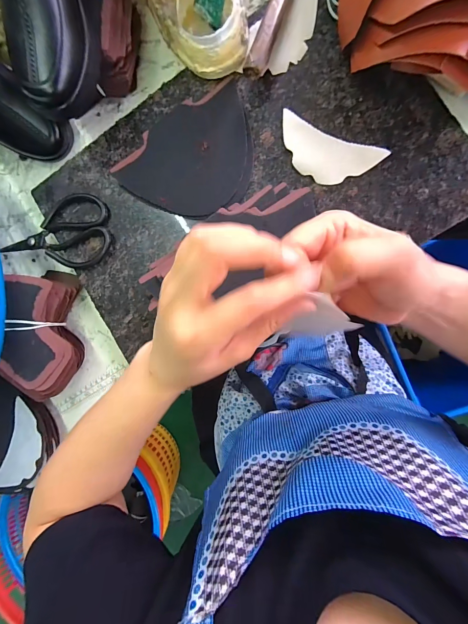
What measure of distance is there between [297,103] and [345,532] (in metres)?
0.437

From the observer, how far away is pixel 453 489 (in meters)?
0.196

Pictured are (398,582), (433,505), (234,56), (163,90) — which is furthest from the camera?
(163,90)

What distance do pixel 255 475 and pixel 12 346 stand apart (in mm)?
336

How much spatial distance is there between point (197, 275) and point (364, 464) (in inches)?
7.55

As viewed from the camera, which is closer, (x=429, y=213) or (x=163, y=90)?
(x=429, y=213)

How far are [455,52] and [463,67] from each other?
0.017 m

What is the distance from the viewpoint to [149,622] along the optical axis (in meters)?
0.193

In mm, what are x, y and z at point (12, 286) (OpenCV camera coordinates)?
(-283, -32, 370)

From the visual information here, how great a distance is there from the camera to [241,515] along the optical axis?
8.99 inches

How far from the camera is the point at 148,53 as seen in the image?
410 mm

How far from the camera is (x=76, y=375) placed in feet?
1.439

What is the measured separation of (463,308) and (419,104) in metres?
0.278

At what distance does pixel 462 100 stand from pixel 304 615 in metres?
0.515

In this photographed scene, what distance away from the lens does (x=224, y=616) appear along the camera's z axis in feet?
0.588

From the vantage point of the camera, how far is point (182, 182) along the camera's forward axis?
0.379m

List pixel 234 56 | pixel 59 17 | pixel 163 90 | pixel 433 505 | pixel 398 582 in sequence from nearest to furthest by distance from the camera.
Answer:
pixel 398 582, pixel 433 505, pixel 59 17, pixel 234 56, pixel 163 90

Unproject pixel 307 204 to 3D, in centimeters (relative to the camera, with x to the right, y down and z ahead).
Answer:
(8.4, -12.2, 32.9)

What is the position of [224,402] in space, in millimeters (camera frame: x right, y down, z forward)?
(-16, 152, 486)

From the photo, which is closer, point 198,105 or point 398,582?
point 398,582

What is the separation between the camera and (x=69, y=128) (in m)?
0.417

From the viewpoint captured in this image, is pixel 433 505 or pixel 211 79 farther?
pixel 211 79

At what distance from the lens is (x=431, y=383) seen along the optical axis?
1.009m
